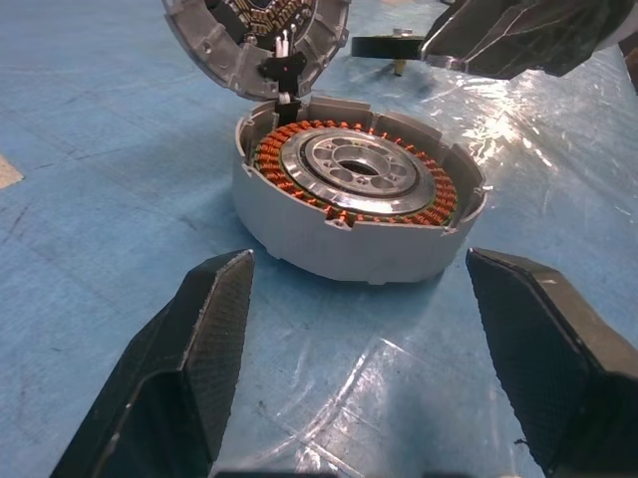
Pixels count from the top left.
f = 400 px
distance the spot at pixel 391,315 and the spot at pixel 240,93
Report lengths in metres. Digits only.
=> 0.102
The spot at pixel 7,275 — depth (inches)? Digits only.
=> 4.6
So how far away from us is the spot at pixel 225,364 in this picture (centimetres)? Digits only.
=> 8.5
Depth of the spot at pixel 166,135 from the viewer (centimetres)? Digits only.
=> 18.9
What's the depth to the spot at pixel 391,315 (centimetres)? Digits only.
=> 13.7
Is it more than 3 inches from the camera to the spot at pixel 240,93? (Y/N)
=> Y
